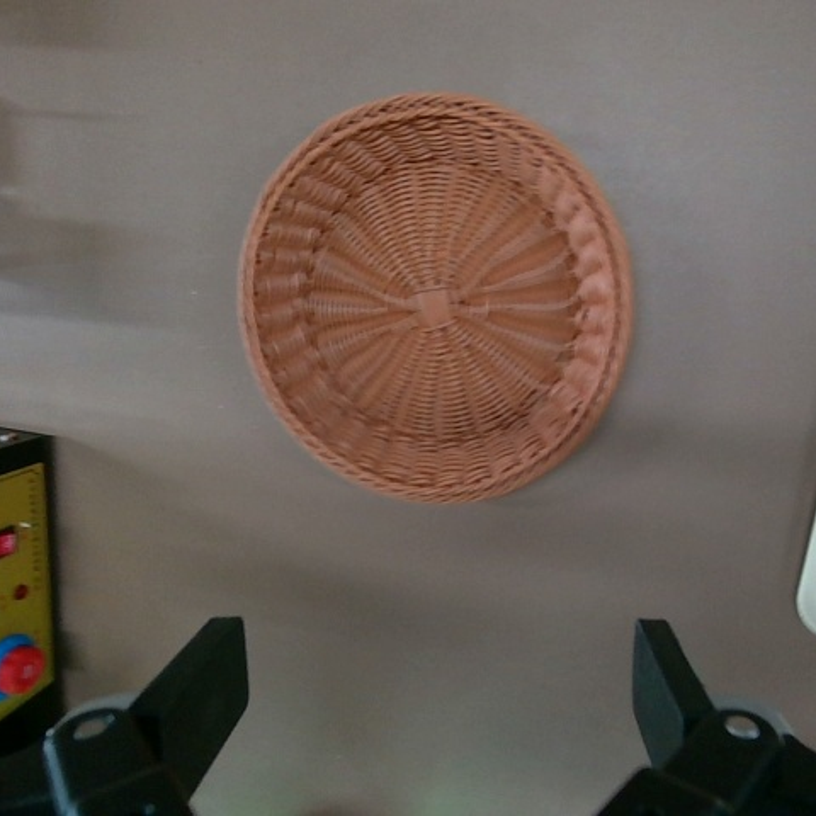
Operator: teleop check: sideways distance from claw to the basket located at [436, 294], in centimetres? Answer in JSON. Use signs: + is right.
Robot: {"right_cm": -3.1}
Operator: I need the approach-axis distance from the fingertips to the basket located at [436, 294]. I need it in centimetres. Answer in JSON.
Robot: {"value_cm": 37.1}
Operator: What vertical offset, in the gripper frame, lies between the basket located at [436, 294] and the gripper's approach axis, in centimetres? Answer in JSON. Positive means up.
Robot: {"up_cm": 8.7}
